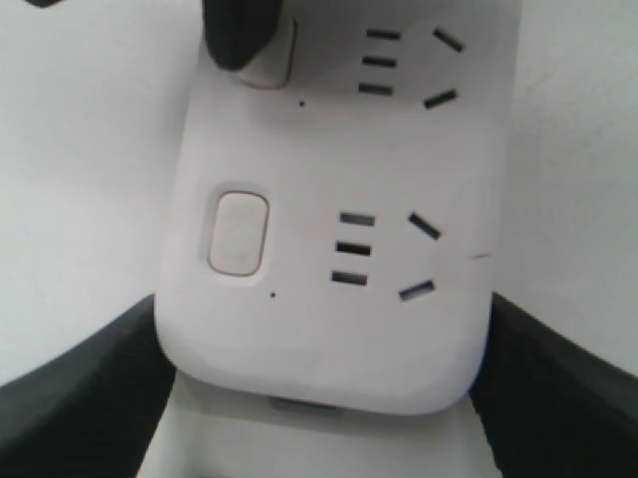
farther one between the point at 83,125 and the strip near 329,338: the point at 83,125
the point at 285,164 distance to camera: 10 cm
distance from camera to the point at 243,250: 10 cm
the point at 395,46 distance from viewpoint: 11 cm
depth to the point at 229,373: 10 cm
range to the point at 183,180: 10 cm
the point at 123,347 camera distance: 9 cm
